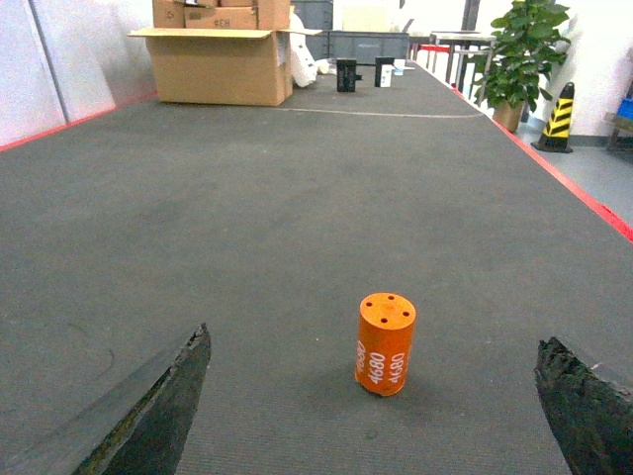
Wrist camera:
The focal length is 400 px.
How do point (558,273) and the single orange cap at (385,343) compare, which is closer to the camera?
single orange cap at (385,343)
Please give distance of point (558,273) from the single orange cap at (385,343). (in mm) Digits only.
337
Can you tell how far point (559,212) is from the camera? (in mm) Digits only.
694
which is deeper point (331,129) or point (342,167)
point (331,129)
